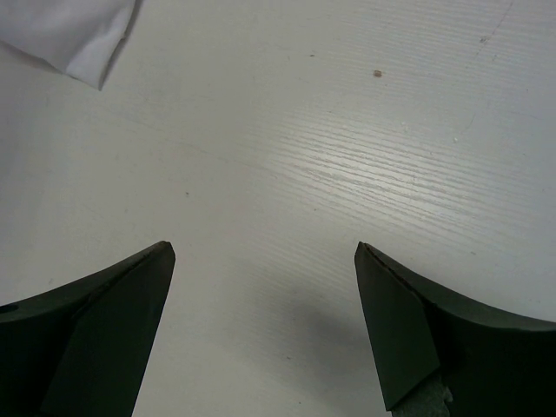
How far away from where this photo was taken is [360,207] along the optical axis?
0.26 meters

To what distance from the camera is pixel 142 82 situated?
0.33m

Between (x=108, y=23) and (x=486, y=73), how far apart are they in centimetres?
34.6

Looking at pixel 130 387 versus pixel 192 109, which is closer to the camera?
pixel 130 387

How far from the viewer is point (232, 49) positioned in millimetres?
298

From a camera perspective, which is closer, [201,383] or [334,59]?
[334,59]

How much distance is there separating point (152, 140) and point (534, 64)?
12.11 inches

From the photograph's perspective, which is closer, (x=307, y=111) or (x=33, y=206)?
(x=307, y=111)

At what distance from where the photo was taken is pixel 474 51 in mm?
237

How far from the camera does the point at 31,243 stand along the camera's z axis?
0.37 m

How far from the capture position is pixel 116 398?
99 mm

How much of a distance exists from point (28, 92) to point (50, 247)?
0.582 ft

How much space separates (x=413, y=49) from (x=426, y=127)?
59mm

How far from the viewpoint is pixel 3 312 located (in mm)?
73

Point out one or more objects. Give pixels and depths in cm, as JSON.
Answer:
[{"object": "white t-shirt", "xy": [78, 35], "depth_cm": 33.5}]

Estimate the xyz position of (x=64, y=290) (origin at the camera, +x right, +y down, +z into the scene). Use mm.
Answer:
(-57, 20, 89)

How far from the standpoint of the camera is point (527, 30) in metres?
0.23

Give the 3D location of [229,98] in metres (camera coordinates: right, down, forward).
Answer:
(-0.042, -0.101, 0.297)
